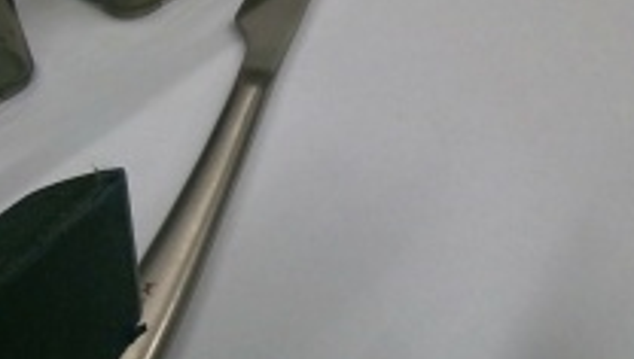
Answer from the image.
Guess how far the spot at <19, 86> is from the lens.
Answer:
From the viewpoint of this photo, the spot at <19, 86> is 20 centimeters away.
I'd like the distance from the camera to the spot at <583, 74>.
Answer:
The camera sees the spot at <583, 74> at a depth of 22 centimeters.
For this image, is the spot at <175, 162> less than 30 centimeters away from the camera? Return a boolean.
Answer:
true
How far from the camera would you say the spot at <77, 232> is?
Answer:
Looking through the camera, the spot at <77, 232> is about 8 centimeters away.
